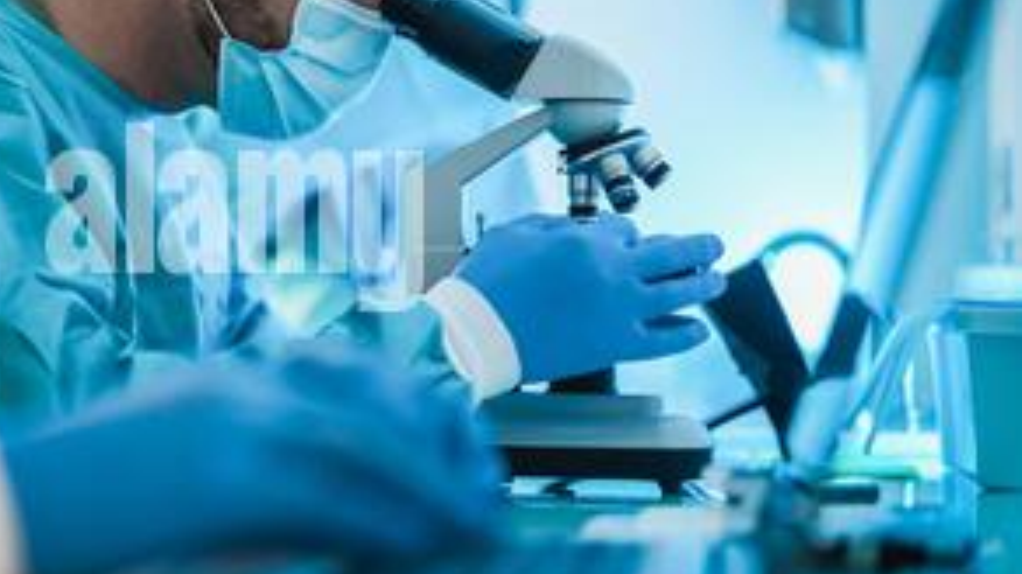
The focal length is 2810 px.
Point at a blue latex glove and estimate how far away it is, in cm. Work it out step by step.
Pixel: (253, 470)
Opposite edges: (15, 491), (491, 449)
Span in pixels = sqrt((491 - 15)^2 + (491 - 449)^2) = 478 px
True span ≈ 20.6 cm
Depth = focal length * true span / span in pixels = 2810 * 20.6 / 478 = 121.1 cm
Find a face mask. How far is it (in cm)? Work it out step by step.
Pixel: (299, 64)
Opposite edges: (222, 117), (372, 12)
Span in pixels = sqrt((372 - 222)^2 + (117 - 12)^2) = 183 px
True span ≈ 13.0 cm
Depth = focal length * true span / span in pixels = 2810 * 13.0 / 183 = 199.6 cm
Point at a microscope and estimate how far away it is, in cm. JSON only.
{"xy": [589, 176], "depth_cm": 189.8}
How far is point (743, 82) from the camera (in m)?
2.055
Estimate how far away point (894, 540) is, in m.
1.430
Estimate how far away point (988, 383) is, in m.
1.752
